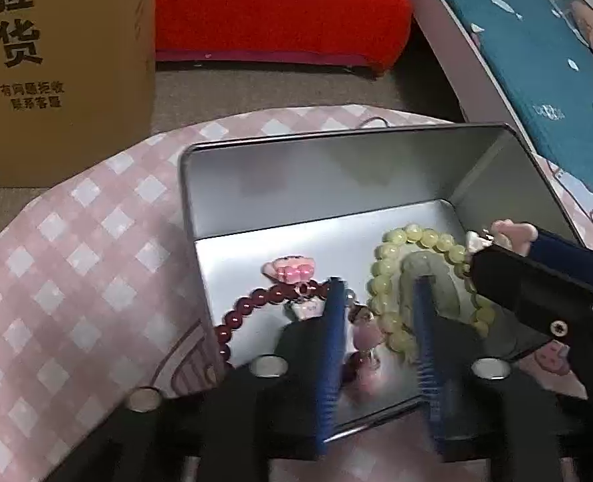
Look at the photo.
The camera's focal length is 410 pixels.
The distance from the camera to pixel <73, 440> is 14 centimeters.
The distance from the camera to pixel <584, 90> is 87 centimeters.
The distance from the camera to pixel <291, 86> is 124 centimeters.
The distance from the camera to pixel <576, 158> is 72 centimeters.
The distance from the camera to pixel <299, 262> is 18 centimeters.
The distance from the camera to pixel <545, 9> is 107 centimeters.
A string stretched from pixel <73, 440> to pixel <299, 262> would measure 13 centimeters.
